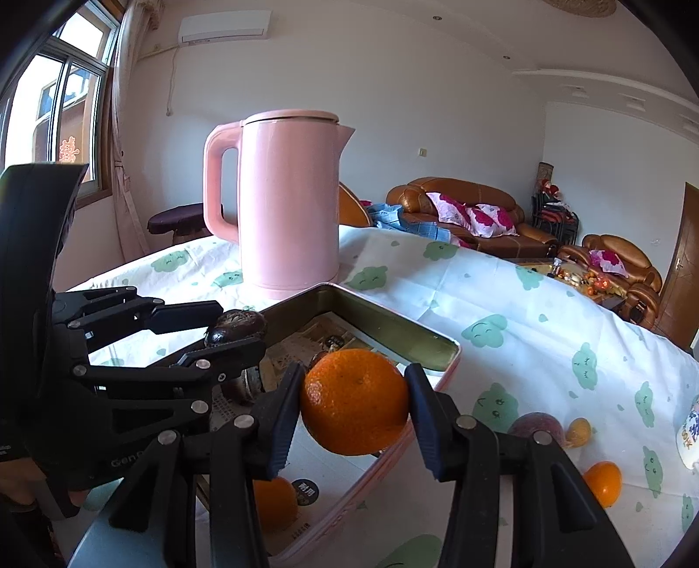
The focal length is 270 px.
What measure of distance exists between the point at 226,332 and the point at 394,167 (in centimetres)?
274.0

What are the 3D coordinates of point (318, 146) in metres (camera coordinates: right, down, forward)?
(-0.038, -0.170, 0.259)

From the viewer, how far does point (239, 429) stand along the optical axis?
0.069 meters

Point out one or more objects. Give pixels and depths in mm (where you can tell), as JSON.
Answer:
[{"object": "small yellow fruit", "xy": [579, 432]}, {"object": "purple fruit", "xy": [537, 420], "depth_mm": 131}, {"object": "whole orange", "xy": [273, 500], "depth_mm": 101}]

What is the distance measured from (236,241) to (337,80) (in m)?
2.439

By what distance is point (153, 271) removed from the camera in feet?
1.082

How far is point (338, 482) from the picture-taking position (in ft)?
0.450

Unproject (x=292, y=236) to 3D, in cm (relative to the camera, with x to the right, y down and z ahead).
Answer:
(-7.0, -7.5, 30.0)

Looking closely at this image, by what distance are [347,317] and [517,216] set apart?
356.3 centimetres

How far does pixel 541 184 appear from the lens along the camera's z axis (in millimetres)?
3049

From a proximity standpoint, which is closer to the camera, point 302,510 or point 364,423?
point 364,423

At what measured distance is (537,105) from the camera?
8.529ft

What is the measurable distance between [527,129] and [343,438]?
4.575 metres

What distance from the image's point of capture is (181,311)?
0.469ft

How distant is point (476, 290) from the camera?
0.320 m

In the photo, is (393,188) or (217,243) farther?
(393,188)

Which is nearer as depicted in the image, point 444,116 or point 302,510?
point 302,510

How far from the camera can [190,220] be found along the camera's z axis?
5.050 ft
